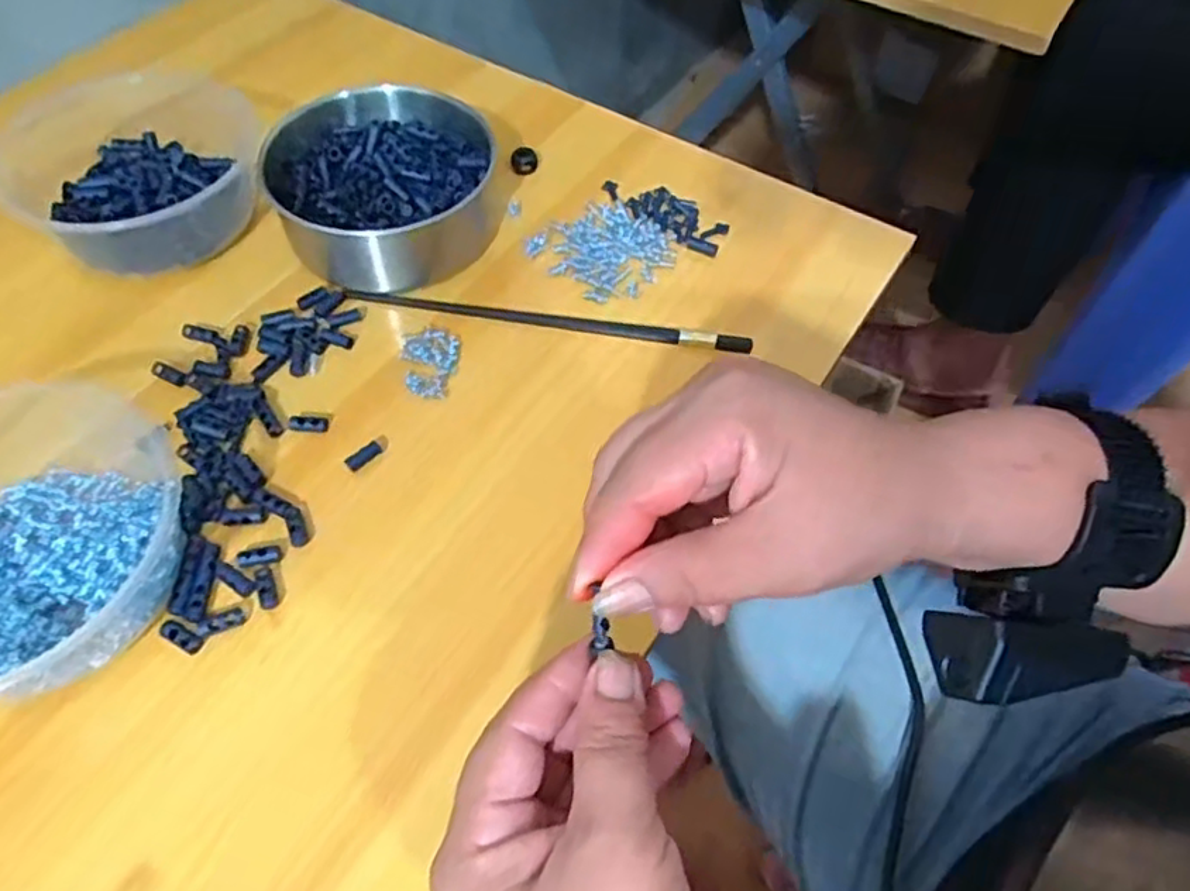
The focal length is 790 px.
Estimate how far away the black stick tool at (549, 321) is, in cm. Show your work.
Edge pixels: (343, 295), (754, 346)
Real size parallel to the image plane ≈ 23.3 cm
Size in pixels = √((754 − 343)² + (346 − 295)²) = 414 px
Depth = focal length × real size ÷ size in pixels = 790 × 23.3 ÷ 414 = 44.5 cm
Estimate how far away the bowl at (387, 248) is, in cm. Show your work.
Edge pixels: (263, 191), (502, 191)
Real size parallel to the image plane ≈ 14.1 cm
Size in pixels = 502 − 263 = 239 px
Depth = focal length × real size ÷ size in pixels = 790 × 14.1 ÷ 239 = 46.6 cm
